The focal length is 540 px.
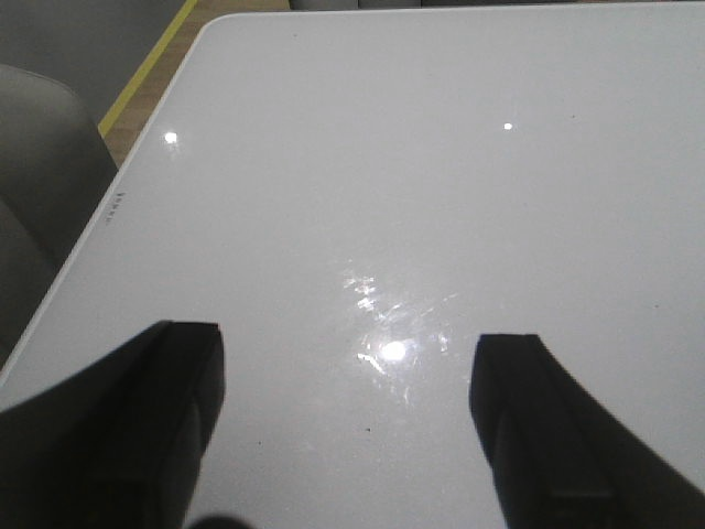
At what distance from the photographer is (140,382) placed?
0.09m

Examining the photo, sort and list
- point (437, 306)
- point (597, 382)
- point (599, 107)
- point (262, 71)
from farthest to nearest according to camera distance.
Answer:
point (262, 71) → point (599, 107) → point (437, 306) → point (597, 382)

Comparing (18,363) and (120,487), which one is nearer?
(120,487)

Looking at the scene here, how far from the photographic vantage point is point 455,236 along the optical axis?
0.47 meters

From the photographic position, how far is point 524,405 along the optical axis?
88mm

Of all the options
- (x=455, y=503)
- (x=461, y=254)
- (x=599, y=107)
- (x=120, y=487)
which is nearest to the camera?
(x=120, y=487)

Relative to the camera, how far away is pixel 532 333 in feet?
1.19

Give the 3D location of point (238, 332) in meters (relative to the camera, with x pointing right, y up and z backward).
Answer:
(-0.091, -0.073, -0.428)

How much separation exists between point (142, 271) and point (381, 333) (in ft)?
0.73

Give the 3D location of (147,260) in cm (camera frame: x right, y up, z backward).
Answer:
(-18.6, -1.9, -48.8)

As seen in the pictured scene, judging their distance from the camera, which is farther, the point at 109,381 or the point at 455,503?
the point at 455,503

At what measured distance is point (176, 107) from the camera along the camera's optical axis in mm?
647

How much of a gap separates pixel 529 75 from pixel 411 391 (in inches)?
16.33

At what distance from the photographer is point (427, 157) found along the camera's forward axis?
1.797ft

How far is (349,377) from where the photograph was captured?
1.291 feet

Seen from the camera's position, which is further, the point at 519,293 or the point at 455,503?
the point at 519,293

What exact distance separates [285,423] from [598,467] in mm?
325

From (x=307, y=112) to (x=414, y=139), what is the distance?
5.21 inches

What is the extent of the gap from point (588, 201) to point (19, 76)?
677 millimetres

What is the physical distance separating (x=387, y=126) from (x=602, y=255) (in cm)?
25.8

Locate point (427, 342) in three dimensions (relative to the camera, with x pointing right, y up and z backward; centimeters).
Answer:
(5.6, -7.7, -40.7)

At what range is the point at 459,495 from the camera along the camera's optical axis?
33.5cm

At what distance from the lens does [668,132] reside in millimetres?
538
